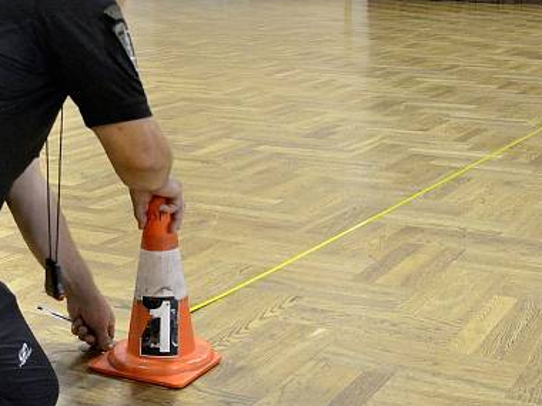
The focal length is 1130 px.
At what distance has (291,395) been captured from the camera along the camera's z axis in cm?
218

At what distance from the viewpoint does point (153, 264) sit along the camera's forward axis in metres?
2.22

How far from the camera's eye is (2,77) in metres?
1.76

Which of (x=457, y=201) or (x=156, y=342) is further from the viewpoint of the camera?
(x=457, y=201)

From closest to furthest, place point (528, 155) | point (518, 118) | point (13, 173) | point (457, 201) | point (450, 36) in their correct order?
point (13, 173), point (457, 201), point (528, 155), point (518, 118), point (450, 36)

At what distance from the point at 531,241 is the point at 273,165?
1282 millimetres

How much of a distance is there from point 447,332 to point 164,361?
650mm

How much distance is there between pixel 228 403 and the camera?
215cm

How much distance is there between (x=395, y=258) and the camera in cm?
307

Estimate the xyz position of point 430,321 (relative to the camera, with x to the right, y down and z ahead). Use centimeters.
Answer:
(36, 27, 258)

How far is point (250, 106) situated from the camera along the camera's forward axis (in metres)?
5.70

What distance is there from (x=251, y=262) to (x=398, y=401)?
3.16 ft

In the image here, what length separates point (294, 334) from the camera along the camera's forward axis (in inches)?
98.9

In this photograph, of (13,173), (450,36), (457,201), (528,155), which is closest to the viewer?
(13,173)

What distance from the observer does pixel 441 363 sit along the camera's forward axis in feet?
7.65

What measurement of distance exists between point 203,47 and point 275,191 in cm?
506

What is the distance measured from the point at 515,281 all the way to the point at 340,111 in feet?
9.04

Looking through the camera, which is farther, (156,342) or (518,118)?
(518,118)

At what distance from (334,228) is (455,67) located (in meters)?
4.37

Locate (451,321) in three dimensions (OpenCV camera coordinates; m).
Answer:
(0.41, 0.27, 2.58)

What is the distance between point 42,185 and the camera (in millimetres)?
2283

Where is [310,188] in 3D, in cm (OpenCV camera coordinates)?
(13, -5, 389)

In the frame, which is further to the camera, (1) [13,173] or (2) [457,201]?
(2) [457,201]
